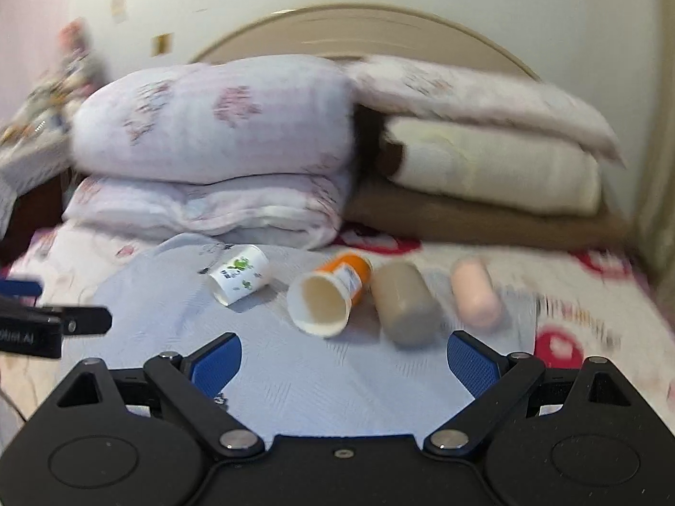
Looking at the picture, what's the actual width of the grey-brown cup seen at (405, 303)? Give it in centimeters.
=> 7.0
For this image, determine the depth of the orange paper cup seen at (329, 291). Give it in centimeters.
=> 37.6
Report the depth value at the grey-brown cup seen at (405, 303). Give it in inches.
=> 13.5
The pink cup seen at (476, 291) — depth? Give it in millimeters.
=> 367
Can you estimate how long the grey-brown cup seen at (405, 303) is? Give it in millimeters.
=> 114
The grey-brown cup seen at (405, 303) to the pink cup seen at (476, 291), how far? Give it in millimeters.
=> 105
